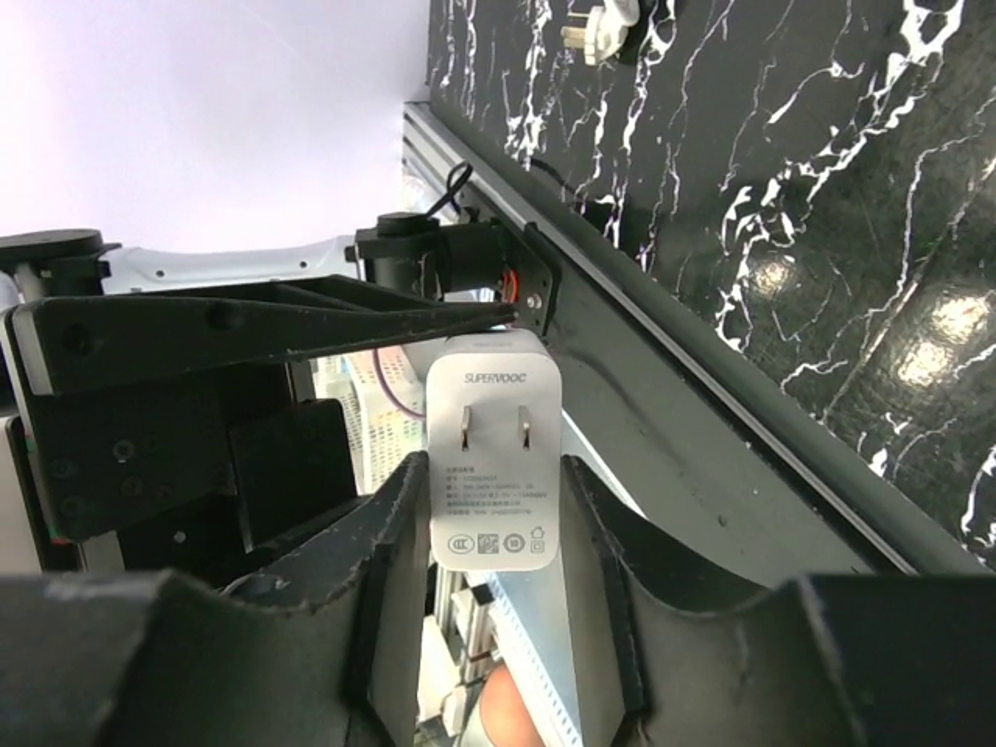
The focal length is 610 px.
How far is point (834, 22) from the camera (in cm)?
26.6
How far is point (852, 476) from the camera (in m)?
0.306
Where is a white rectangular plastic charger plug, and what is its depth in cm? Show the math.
Pixel: (494, 522)
Endpoints: (428, 452), (561, 449)
Apparent size = √((561 − 428)² + (452 − 449)²) = 133 px
Physical size ≈ 3.1 cm
Distance = focal length × physical size ÷ apparent size = 610 × 3.1 ÷ 133 = 14.2 cm
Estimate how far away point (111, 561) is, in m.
0.166
